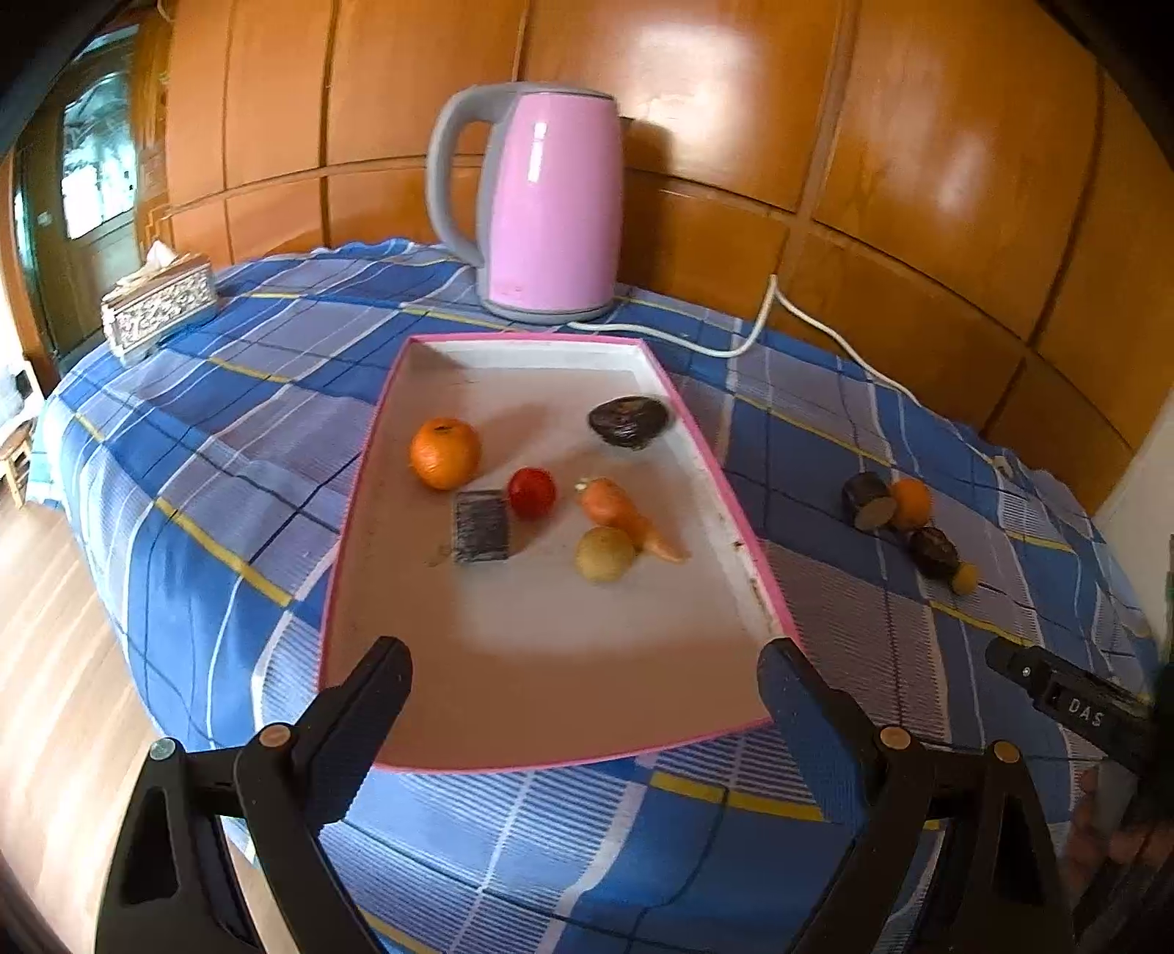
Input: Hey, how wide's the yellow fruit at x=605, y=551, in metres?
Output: 0.028
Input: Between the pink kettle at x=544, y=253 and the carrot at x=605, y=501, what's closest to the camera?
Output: carrot
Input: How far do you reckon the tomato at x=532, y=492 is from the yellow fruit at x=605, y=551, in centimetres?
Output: 5.0
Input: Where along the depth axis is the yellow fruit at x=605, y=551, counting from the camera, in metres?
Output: 0.201
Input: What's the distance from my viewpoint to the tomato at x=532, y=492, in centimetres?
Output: 22.3
